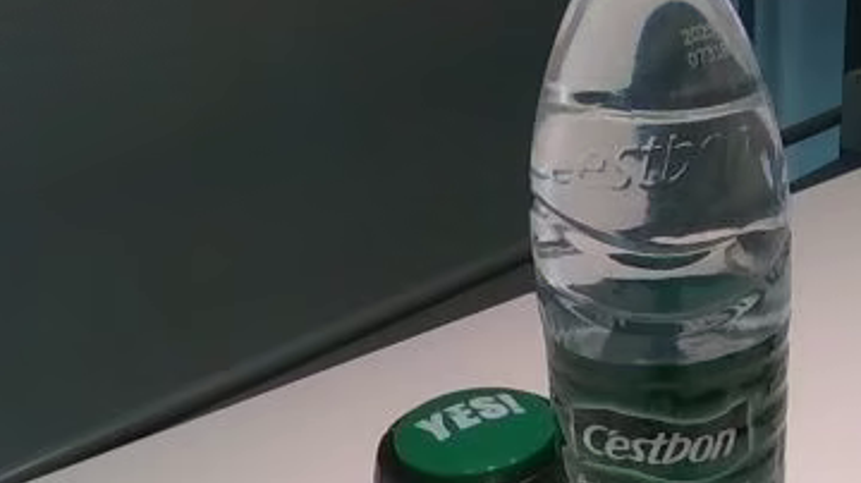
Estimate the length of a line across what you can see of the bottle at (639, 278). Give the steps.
Physical size ≈ 5.9 cm
Edges: (536, 285), (789, 268)
Size in pixels = √((789 - 536)² + (285 - 268)²) = 254 px
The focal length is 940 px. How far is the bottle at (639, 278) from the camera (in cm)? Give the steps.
Depth = focal length × physical size / size in pixels = 940 × 5.9 / 254 = 21.8 cm
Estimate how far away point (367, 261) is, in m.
1.039
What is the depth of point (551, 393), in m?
0.245
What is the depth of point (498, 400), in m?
0.370
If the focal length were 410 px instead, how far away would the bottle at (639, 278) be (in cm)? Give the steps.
Depth = focal length × physical size / size in pixels = 410 × 5.9 / 254 = 9.5 cm
